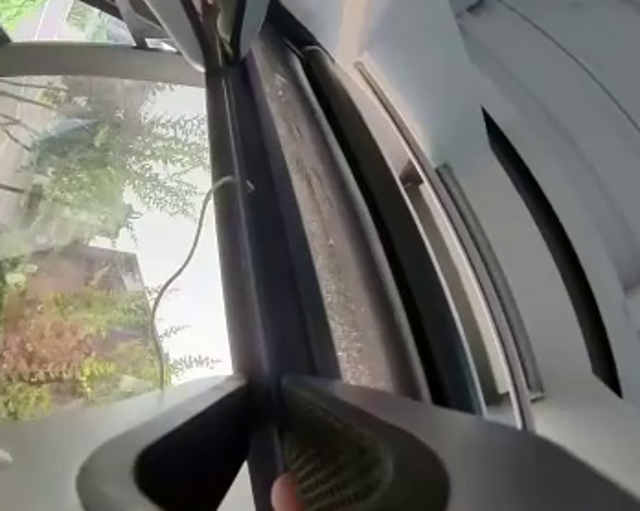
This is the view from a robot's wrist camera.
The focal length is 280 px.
Point x=376, y=24 closer than point x=285, y=215? Answer in JSON.

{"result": false}

Estimate the distance from the camera to the bar at pixel x=247, y=247. Measure in cm. Answer in JSON.

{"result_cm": 12.5}

I'm wondering how far the bar at pixel x=247, y=247 is from point x=262, y=179. Measure in cm. Answer in JSON.

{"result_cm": 3.9}

